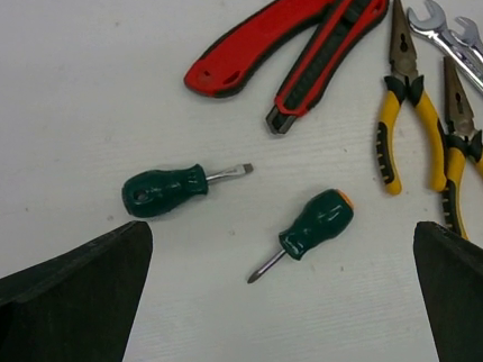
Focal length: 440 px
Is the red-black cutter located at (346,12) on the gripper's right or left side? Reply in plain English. Compared with the jaws, the red-black cutter located at (346,12) is off to the right.
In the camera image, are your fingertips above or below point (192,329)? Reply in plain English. The fingertips appear above point (192,329) in the camera image.
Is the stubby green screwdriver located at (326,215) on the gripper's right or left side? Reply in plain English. Compared with the jaws, the stubby green screwdriver located at (326,215) is off to the right.
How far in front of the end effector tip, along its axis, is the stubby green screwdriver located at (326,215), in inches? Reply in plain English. The approach-axis offset between the TCP and the stubby green screwdriver located at (326,215) is 4 inches.
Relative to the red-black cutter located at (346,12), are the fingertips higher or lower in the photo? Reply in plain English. In the photo, the fingertips appear lower than the red-black cutter located at (346,12).
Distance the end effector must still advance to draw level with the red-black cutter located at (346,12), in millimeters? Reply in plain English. Looking down the gripper's axis, the fingertips are behind the red-black cutter located at (346,12) by 242 millimeters.
